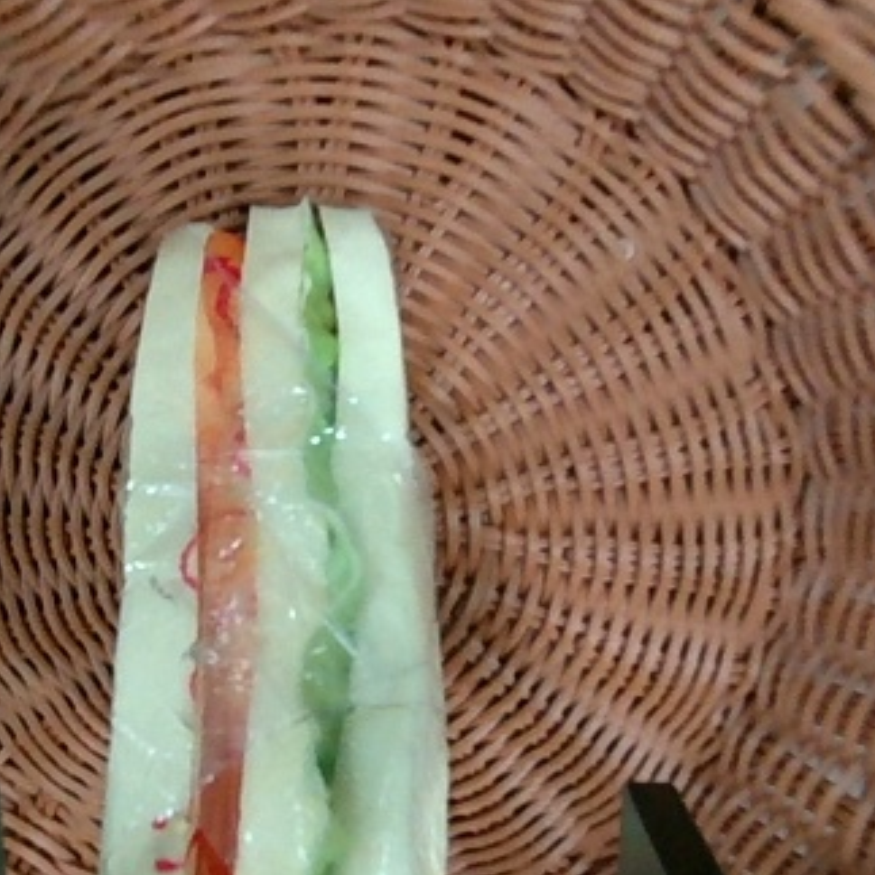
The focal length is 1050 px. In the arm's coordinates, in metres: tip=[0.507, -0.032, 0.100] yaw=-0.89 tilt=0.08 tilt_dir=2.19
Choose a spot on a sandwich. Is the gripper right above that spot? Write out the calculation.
Sandwich: at (269, 665)
Going straight down, the gripper lands at: (319, 797)
Gap right in the picture ≈ -0.007 m
Gap up in the picture ≈ 0.021 m
Picture right, in the arm's axes = (cos(yaw), sin(yaw)) = (cos(-0.89), sin(-0.89)) = (0.629, -0.777)
Picture up, in the arm's axes = (-sin(yaw), cos(yaw)) = (0.777, 0.629)
Move = gap right · picture right + gap up · picture up = -0.007 · (0.629, -0.777) + 0.021 · (0.777, 0.629) = (0.012, 0.019) m
New position = tip + move = (0.507, -0.032) + (0.012, 0.019) = (0.519, -0.013) m
Distance to move = √(0.012² + 0.019²) = 0.022 m
Lined up (within 0.02 m)? 0.022 ≥ 0.02, so no
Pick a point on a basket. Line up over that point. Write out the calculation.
Basket: at (743, 478)
Going straight down, the gripper lands at: (319, 797)
Gap right in the picture ≈ 0.084 m
Gap up in the picture ≈ 0.035 m
Picture right, in the arm's axes = (cos(yaw), sin(yaw)) = (cos(-0.89), sin(-0.89)) = (0.629, -0.777)
Picture up, in the arm's axes = (-sin(yaw), cos(yaw)) = (0.777, 0.629)
Move = gap right · picture right + gap up · picture up = 0.084 · (0.629, -0.777) + 0.035 · (0.777, 0.629) = (0.080, -0.043) m
New position = tip + move = (0.507, -0.032) + (0.080, -0.043) = (0.587, -0.075) m
Distance to move = √(0.080² + (-0.043)²) = 0.091 m
Lined up before the move (within 0.02 m)? 0.091 ≥ 0.02, so no
